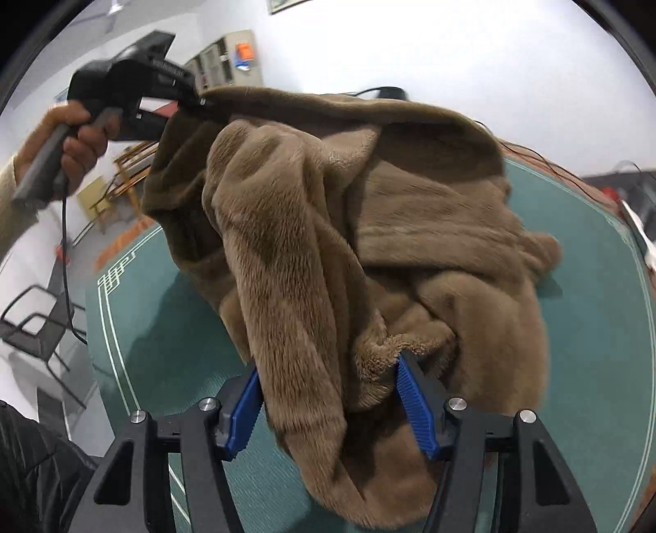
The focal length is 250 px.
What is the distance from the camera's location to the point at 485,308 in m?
0.113

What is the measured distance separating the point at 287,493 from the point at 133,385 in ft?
0.590

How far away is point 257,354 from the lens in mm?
89

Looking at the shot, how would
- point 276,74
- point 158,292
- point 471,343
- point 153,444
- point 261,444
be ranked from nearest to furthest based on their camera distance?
point 153,444 < point 471,343 < point 261,444 < point 158,292 < point 276,74

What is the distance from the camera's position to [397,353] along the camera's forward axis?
10.7cm

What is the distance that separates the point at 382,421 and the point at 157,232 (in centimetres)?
43.3

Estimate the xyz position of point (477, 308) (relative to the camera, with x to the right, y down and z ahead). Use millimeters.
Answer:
(74, 10, 114)

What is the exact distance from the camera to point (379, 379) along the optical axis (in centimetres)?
10.8

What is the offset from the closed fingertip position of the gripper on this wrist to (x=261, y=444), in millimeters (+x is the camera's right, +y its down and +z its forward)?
(-50, 72, 18)

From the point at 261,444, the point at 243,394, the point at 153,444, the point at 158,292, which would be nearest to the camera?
the point at 153,444

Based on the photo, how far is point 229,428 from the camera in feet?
0.207

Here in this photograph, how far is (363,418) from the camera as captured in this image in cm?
12.1

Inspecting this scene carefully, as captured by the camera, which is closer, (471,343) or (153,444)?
(153,444)

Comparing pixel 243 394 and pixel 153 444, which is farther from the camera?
pixel 243 394

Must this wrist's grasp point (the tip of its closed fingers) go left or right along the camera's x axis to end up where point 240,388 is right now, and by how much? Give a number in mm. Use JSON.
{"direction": "left", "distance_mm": 34}

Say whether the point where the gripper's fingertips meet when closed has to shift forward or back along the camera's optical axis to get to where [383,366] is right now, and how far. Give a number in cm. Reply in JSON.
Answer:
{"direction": "back", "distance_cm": 2.3}

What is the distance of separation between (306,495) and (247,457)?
0.048 metres

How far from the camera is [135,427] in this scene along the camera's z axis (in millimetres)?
51

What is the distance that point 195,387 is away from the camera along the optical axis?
0.176 m

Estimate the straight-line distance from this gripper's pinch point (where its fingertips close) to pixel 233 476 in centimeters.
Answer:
11.7

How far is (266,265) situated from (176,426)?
65mm

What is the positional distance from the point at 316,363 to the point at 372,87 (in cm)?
248.9

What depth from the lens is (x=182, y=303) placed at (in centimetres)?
23.9

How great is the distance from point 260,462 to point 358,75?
262.6 centimetres

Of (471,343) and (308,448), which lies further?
(471,343)

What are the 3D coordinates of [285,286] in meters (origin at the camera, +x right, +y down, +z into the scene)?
(-0.017, 0.000, 0.091)

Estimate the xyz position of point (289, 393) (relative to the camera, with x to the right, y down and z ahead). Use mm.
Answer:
(-15, 38, 85)
